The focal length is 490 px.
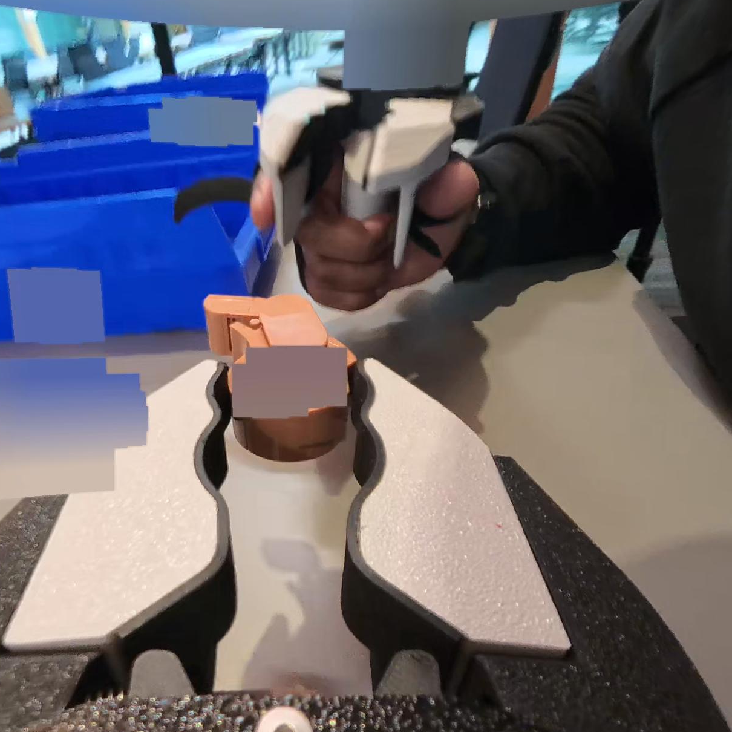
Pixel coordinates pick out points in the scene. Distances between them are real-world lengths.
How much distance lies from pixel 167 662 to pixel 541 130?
0.42 m

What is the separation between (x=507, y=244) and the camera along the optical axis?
0.38 m

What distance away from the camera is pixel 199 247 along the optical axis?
0.31 meters

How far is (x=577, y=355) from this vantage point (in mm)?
319

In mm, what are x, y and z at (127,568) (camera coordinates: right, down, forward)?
(-35, 29, 63)

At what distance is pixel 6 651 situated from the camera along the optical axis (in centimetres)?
5.1

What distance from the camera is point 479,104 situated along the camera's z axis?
233 millimetres

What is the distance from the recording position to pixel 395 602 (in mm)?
65

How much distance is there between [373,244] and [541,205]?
17.8cm

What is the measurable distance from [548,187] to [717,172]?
0.378ft

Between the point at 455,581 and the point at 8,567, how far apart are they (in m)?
0.06

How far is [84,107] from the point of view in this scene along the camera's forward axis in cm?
61.9

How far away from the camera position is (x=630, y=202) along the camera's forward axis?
0.42 meters

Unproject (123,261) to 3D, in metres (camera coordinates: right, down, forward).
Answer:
(-0.166, -0.070, 0.313)

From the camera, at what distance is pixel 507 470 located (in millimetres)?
93

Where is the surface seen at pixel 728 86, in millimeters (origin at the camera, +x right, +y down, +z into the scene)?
(171, -134, 282)
